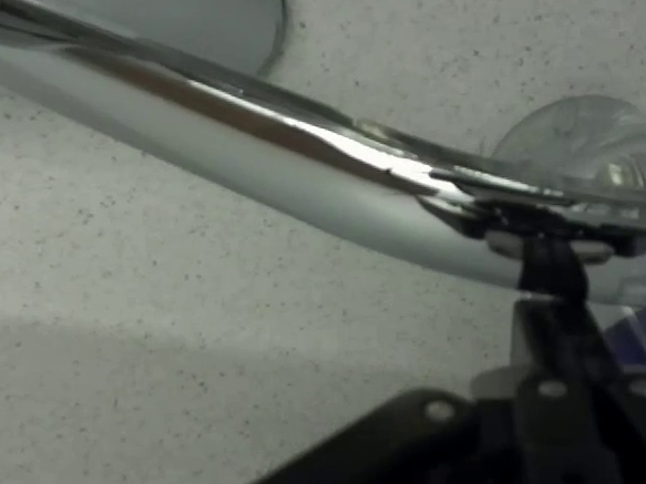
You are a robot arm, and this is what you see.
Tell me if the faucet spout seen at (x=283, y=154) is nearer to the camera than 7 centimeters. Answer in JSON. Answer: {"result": false}
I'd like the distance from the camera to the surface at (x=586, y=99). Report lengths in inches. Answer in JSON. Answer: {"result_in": 11.2}
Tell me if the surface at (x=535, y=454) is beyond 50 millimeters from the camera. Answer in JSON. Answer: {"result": true}
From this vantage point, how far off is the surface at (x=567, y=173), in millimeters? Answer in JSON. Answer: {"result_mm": 273}
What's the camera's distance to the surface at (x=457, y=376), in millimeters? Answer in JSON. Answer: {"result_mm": 372}
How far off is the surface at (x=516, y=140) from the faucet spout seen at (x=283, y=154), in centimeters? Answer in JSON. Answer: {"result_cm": 15.9}
